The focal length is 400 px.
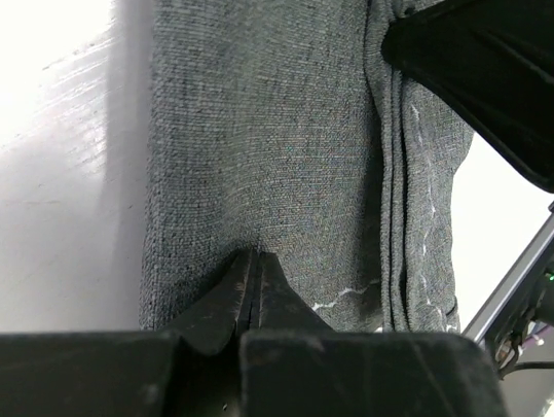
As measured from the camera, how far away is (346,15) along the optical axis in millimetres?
140

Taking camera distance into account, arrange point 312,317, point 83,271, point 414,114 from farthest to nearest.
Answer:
point 414,114, point 83,271, point 312,317

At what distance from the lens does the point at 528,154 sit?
115 mm

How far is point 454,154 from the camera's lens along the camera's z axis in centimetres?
20.0

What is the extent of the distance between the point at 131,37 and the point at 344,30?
0.08m

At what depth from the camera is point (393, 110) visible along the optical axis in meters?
0.16

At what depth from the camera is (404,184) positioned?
17.9 centimetres

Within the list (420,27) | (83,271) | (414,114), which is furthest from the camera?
(414,114)

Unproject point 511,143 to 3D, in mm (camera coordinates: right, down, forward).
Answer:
(69, -19, 118)

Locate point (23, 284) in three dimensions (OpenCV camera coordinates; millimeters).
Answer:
(-65, 19, 101)

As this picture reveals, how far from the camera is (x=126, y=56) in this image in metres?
0.10

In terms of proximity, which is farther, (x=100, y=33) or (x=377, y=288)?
(x=377, y=288)

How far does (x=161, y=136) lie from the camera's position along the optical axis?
0.10m

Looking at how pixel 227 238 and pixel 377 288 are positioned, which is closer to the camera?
pixel 227 238

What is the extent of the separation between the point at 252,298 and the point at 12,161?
64mm

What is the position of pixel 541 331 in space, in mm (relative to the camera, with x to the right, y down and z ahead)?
(330, 153, 498)

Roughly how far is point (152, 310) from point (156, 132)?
2.03 inches

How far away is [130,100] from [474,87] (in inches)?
4.08

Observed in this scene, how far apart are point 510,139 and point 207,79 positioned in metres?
0.09

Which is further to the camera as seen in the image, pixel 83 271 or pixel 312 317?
pixel 83 271

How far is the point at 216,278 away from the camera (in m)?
0.13

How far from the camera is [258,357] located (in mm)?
32

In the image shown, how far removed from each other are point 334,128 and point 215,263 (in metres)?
0.07
